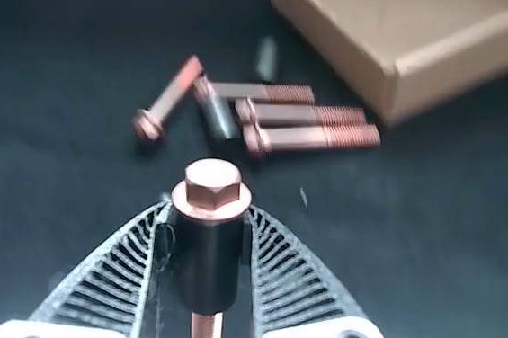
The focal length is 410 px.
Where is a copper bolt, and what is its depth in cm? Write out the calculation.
Position in the image: (265, 115)
Edges: (237, 110), (365, 121)
Size in pixels = √((365 − 237)² + (121 − 110)²) = 128 px
True size ≈ 7.9 cm
Distance = focal length × true size ÷ size in pixels = 410 × 7.9 ÷ 128 = 25.3 cm
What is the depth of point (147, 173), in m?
0.259
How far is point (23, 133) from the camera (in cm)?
29.7
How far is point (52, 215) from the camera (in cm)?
24.9
